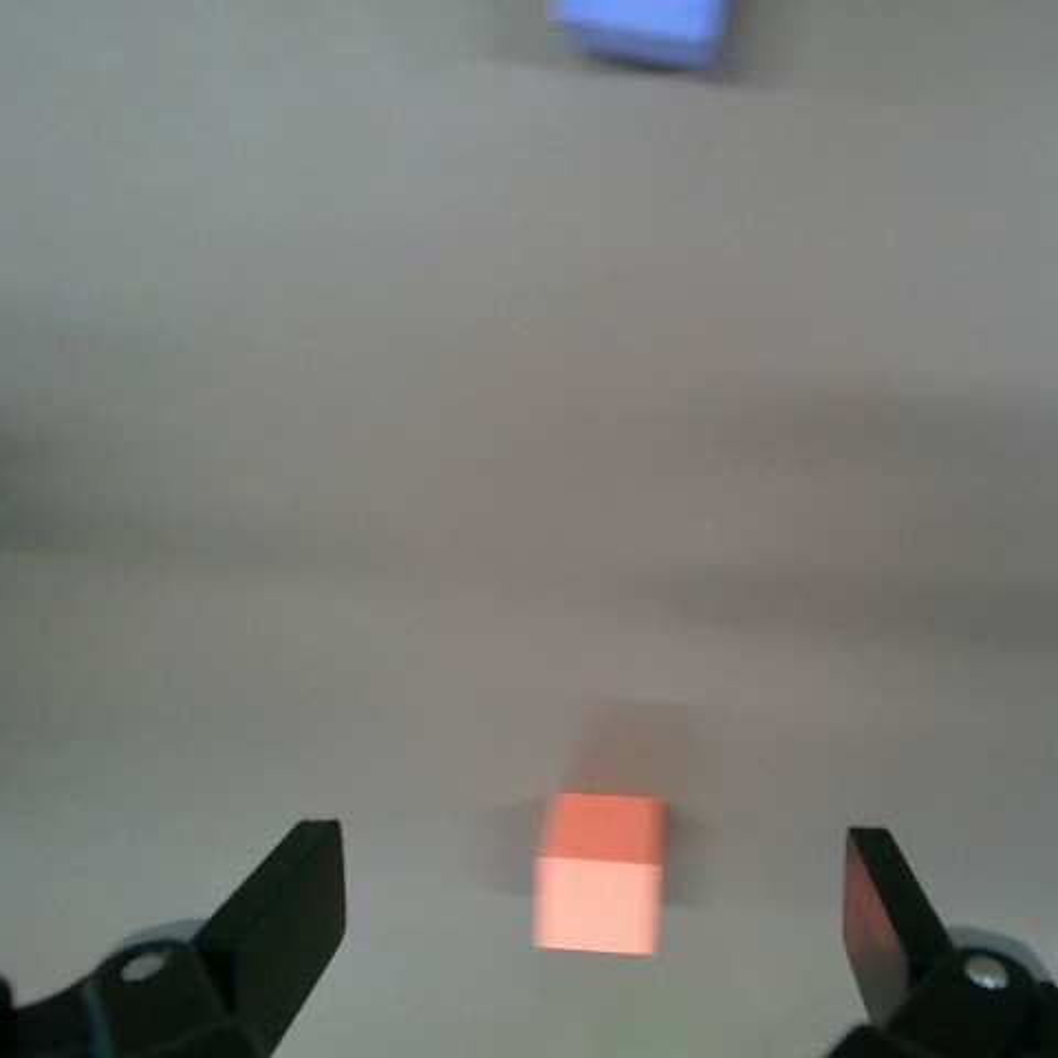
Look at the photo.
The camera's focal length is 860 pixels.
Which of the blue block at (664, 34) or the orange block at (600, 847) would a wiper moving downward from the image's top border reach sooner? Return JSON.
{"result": "the blue block"}
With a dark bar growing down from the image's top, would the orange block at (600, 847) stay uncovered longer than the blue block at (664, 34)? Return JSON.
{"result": "yes"}
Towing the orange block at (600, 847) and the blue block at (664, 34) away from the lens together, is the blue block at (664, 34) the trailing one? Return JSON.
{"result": "yes"}
